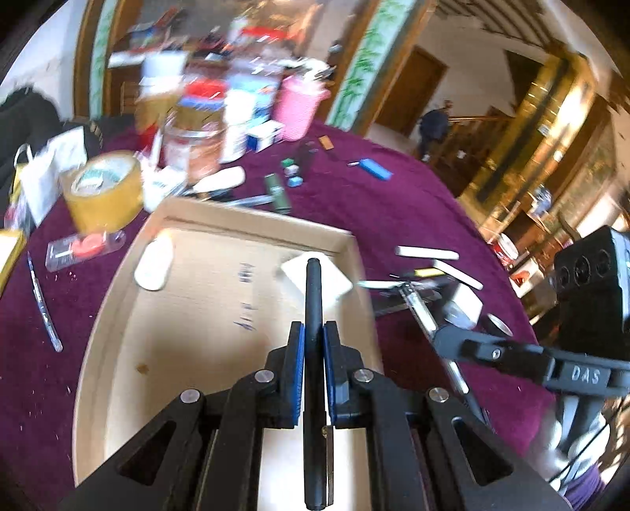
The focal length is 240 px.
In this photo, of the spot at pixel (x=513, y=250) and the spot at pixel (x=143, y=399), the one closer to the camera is the spot at pixel (x=143, y=399).
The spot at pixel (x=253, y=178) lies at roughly 33.9 cm from the camera.
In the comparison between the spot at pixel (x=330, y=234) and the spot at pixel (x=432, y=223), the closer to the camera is the spot at pixel (x=330, y=234).
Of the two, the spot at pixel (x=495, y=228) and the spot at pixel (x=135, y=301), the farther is the spot at pixel (x=495, y=228).
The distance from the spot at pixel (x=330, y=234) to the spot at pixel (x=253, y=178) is 17.0 cm.
